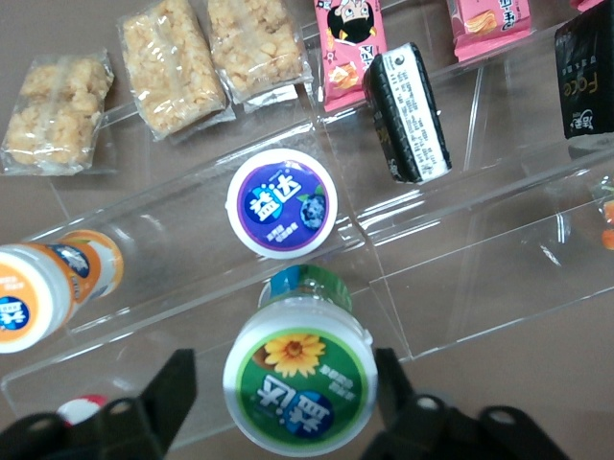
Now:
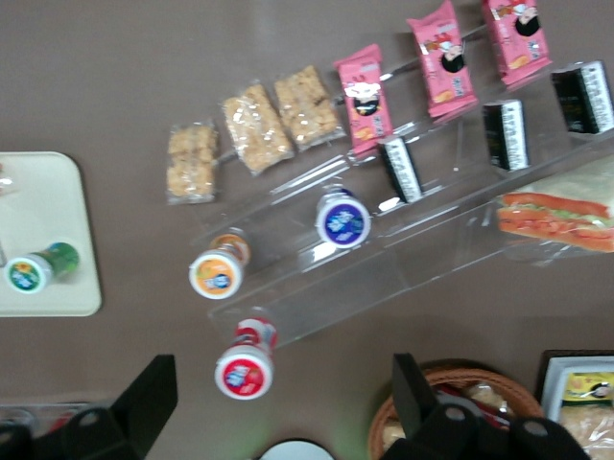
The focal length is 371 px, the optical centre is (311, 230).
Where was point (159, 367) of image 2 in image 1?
on the gripper
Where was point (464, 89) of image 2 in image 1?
[517, 13]
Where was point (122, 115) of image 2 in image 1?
out of view
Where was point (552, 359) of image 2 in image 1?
out of view
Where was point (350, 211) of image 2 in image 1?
[301, 177]
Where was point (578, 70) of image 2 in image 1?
out of view
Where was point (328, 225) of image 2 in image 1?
[250, 205]
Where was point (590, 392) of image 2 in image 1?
out of view
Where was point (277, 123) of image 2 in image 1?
[202, 54]
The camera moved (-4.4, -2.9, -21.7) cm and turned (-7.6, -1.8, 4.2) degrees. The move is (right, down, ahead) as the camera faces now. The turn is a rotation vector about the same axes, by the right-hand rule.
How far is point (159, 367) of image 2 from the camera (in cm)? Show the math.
Match in image 1: it moves with the camera, so can't triangulate
Depth by eye ≈ 12.5 cm
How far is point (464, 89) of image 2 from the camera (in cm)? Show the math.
Match in image 1: (517, 13)
Lens distortion: small
With the camera's turn undone = (517, 13) rotated by (7.6, 1.8, -4.2) degrees = (533, -82)
Disparity in y = -82 - 89 = -171 px
Pixels from centre = -82 - 230 = -312 px
Depth = (focal length × move down - pixels from centre × move ahead) / disparity = (371 × (-2.9) - (-312) × (-21.7)) / (-171) = (-1075.9 - 6770.4) / (-171) = -7846.3 / (-171) = 45.9 cm
